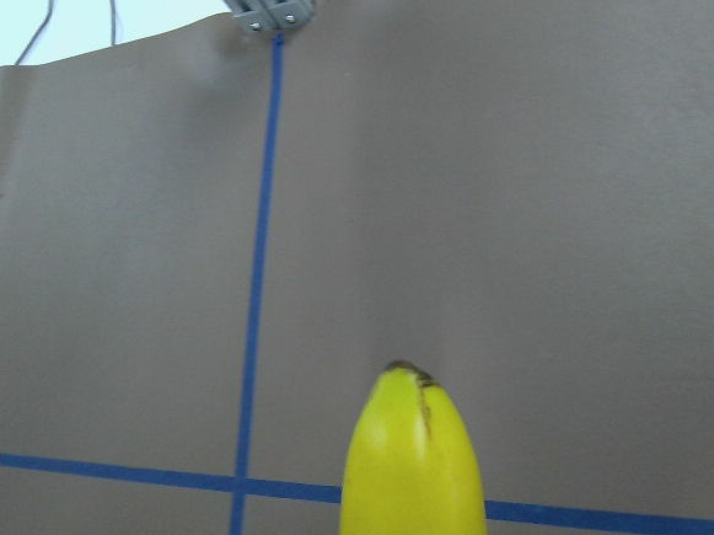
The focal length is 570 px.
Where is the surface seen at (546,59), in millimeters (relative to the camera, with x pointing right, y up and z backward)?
(132, 145, -395)

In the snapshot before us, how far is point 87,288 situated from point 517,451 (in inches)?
14.82

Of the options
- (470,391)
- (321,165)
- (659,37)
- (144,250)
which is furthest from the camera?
(144,250)

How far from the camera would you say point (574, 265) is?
34.6 cm

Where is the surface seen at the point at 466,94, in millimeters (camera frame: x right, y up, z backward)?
(79, 125, -411)

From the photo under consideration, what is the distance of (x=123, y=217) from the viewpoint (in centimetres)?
50.2

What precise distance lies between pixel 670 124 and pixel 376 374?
0.24 meters

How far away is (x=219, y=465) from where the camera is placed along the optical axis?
394 millimetres

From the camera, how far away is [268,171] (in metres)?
0.46

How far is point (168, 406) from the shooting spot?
0.42m

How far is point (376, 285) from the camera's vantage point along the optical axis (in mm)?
391

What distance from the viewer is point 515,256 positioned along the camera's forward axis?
362 millimetres

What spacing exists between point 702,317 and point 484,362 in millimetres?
123

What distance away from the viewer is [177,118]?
513 millimetres

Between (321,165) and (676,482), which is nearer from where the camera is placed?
(676,482)

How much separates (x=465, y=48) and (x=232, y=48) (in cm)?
21.4

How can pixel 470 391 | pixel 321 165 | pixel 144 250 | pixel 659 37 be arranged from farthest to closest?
pixel 144 250
pixel 321 165
pixel 659 37
pixel 470 391

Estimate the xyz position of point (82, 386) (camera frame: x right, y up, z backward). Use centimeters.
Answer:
(-22.2, -9.7, -46.1)

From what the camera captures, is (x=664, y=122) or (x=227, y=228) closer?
(x=664, y=122)

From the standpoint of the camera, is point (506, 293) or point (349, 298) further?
point (349, 298)

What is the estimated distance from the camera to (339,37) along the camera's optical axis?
1.543 ft

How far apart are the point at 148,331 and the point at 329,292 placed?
0.522 ft

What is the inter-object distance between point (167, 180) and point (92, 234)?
86 mm
